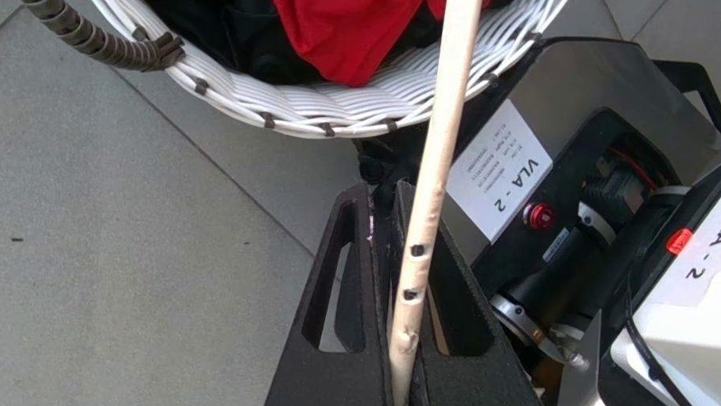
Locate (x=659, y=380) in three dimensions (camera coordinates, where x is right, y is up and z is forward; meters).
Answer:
(0.191, -0.114, 0.339)

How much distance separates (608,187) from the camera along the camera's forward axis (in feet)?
1.92

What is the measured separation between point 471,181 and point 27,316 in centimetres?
49.2

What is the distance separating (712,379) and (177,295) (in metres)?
0.53

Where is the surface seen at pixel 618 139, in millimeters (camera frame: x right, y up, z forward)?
(269, 66, 563)

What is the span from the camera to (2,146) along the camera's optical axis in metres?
0.51

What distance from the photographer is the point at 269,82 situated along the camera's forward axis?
1.170 feet

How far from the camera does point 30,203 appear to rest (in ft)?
1.74

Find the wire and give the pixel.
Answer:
[637,339]

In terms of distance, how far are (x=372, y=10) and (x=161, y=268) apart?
415 mm

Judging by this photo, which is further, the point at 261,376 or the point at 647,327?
the point at 261,376

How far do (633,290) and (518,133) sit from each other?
0.17 m

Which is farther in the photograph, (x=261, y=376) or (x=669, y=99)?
(x=261, y=376)

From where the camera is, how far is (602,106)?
531 mm

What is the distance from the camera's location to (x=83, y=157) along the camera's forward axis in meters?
0.54

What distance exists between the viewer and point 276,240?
2.189ft

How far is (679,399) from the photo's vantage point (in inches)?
13.29

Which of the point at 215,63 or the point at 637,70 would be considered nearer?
the point at 215,63
